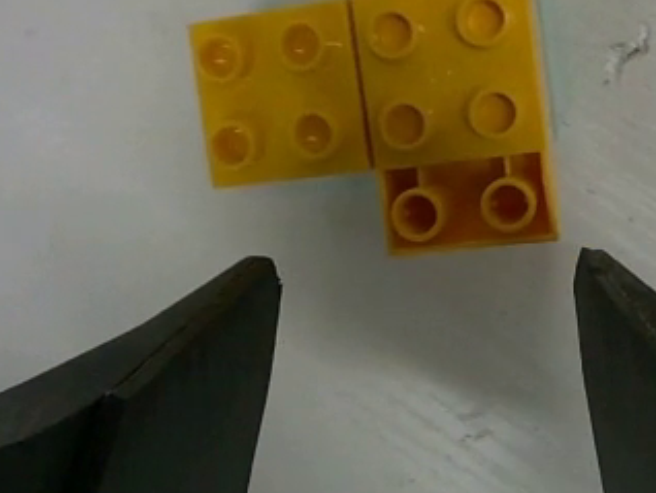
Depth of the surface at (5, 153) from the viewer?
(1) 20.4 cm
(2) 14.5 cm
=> (1) 20.4 cm
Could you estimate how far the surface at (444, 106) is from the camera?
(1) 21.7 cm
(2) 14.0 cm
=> (2) 14.0 cm
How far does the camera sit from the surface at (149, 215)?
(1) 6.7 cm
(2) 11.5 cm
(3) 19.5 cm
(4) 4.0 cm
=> (3) 19.5 cm
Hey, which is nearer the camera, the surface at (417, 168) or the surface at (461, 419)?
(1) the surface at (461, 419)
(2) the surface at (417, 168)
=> (2) the surface at (417, 168)
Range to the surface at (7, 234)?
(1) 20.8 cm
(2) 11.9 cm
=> (1) 20.8 cm
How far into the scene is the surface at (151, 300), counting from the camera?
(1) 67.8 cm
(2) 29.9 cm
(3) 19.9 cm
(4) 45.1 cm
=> (3) 19.9 cm
